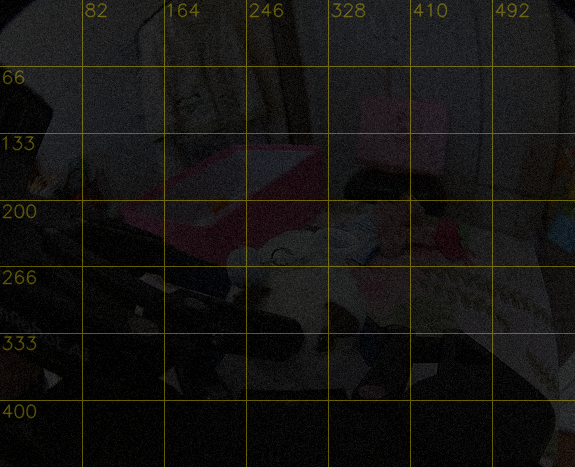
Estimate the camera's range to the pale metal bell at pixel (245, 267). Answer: 4.5 inches
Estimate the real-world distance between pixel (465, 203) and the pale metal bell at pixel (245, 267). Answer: 43.8 inches
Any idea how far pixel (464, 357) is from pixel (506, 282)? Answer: 12.1 inches
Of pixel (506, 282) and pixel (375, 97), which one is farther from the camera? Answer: pixel (375, 97)
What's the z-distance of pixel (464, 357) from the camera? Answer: 2.8 inches
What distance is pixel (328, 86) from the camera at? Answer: 36.0 inches
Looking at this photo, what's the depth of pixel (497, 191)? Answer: 32.1 inches
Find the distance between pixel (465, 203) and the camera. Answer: 36.2 inches
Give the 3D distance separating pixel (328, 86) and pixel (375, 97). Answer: 7.7 inches
